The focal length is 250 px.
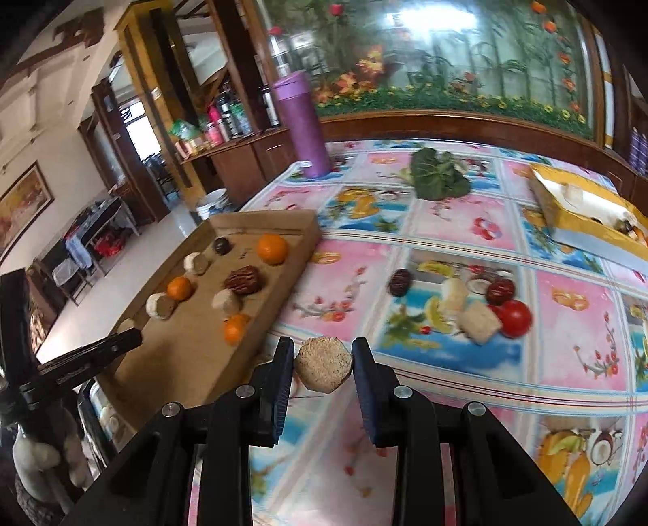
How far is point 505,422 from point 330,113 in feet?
4.769

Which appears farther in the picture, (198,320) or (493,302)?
(198,320)

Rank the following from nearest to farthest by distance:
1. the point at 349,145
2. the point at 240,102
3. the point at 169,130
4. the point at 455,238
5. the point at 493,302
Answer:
the point at 493,302 < the point at 455,238 < the point at 349,145 < the point at 240,102 < the point at 169,130

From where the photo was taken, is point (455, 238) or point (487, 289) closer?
point (487, 289)

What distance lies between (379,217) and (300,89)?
0.281m

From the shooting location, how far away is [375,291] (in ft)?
0.763

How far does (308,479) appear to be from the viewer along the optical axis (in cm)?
12.8

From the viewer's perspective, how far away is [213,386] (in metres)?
0.157

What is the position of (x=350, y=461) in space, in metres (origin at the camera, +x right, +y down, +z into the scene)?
(0.020, 0.121, 0.132)

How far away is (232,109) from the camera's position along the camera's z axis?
1.370 m

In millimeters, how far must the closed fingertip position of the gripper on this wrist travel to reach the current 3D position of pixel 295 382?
75

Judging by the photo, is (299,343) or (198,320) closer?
(299,343)

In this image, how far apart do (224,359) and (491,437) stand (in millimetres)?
217

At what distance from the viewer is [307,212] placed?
29.3 centimetres

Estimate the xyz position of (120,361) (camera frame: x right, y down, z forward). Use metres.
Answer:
(-0.267, 0.109, 0.239)

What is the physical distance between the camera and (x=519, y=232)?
23.1 centimetres

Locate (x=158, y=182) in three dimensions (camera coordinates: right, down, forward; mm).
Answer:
(-2888, -1737, 3521)

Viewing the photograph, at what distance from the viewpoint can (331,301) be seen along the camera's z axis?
0.237 metres

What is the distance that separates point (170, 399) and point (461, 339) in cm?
26.9

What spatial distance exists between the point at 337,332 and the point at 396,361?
0.057 metres

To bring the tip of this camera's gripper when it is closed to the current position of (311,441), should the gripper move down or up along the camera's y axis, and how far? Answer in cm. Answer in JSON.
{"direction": "down", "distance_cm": 7.8}

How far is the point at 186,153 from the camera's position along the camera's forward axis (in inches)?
63.03

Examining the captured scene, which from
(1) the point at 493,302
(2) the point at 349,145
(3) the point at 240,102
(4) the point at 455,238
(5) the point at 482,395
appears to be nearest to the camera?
(5) the point at 482,395

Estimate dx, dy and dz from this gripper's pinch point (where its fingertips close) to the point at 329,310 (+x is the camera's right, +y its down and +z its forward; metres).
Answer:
(0.007, -0.007, 0.101)

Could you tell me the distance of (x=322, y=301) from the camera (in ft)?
0.788

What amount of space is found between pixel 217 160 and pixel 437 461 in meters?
1.827

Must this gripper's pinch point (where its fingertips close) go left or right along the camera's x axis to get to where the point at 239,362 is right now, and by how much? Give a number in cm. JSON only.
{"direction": "left", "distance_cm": 6.7}
